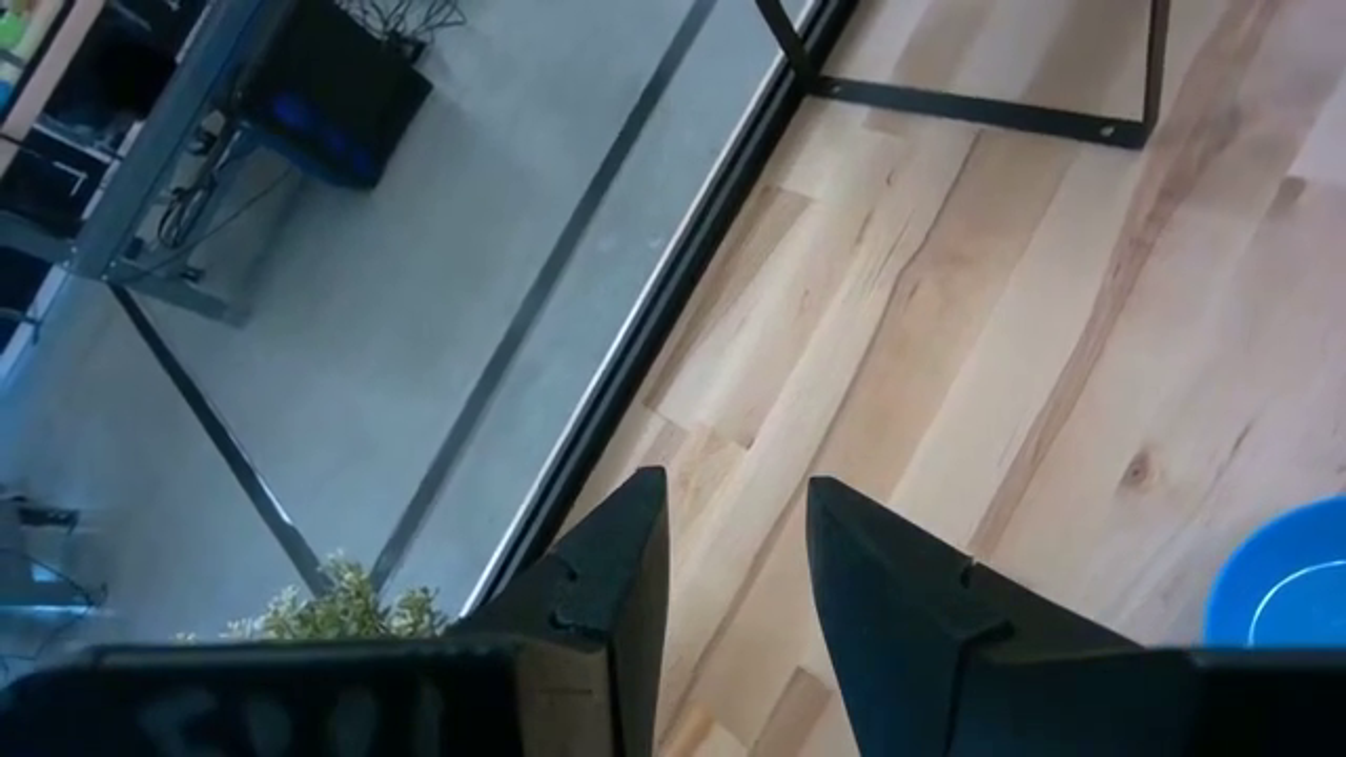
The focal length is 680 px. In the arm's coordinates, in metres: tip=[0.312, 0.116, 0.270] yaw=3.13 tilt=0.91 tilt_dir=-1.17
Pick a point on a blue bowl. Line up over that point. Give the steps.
Blue bowl: pixel (1277, 598)
Where the gripper would land: (963, 647)
Offset right in the picture ≈ 0.118 m
Offset up in the picture ≈ 0.009 m
Picture right, in the arm's axes = (cos(yaw), sin(yaw)) = (cos(3.13), sin(3.13)) = (-1.000, 0.012)
Picture up, in the arm's axes = (-sin(yaw), cos(yaw)) = (-0.012, -1.000)
Move = offset right * picture right + offset up * picture up = 0.118 * (-1.000, 0.012) + 0.009 * (-0.012, -1.000) = (-0.118, -0.008) m
New position = tip + move = (0.312, 0.116) + (-0.118, -0.008) = (0.194, 0.108) m
Distance to move = sqrt((-0.118)^2 + (-0.008)^2) = 0.118 m
Lined up before the move (within 0.02 m)? 0.118 >= 0.02, so no
